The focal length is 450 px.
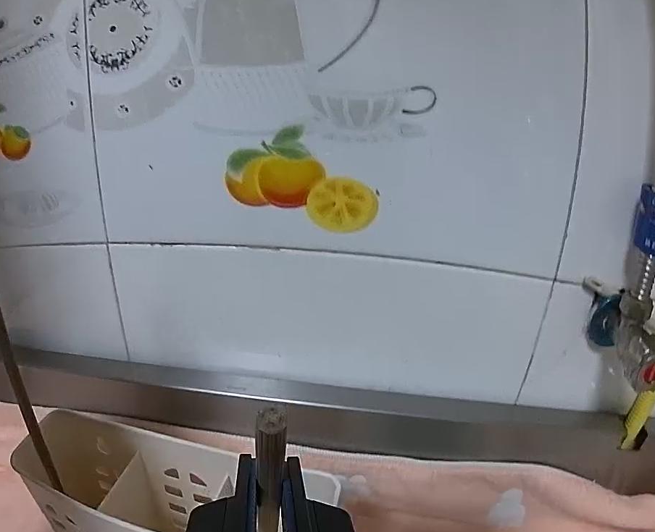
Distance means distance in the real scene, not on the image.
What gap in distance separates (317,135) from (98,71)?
160 mm

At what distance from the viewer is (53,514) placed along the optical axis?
0.677 feet

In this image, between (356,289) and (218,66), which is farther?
(356,289)

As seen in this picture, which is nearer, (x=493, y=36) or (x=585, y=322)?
(x=493, y=36)

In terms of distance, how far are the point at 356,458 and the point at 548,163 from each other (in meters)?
0.26

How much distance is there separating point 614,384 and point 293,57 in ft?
1.13

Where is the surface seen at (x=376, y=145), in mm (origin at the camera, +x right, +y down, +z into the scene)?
(32, -76, 272)

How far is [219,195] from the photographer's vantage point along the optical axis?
0.29m

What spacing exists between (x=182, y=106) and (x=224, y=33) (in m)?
0.06

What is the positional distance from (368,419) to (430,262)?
0.12 metres

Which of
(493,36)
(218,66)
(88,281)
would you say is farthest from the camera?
(88,281)

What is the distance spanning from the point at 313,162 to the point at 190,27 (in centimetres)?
12.1

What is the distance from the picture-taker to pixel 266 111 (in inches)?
10.62

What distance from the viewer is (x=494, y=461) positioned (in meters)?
0.32

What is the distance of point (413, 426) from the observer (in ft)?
1.04

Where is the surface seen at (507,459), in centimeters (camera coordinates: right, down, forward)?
(15.2, 14.8, 31.8)

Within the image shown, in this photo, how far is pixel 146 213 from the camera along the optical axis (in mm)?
302

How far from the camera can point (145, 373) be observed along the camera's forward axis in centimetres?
34.0

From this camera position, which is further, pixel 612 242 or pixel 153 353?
pixel 153 353

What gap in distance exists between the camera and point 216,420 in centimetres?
33.3

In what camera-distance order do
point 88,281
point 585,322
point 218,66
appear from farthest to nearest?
point 88,281
point 585,322
point 218,66

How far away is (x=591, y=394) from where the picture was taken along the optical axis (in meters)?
0.32

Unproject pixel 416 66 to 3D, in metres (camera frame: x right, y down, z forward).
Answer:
(0.056, -0.123, 0.250)
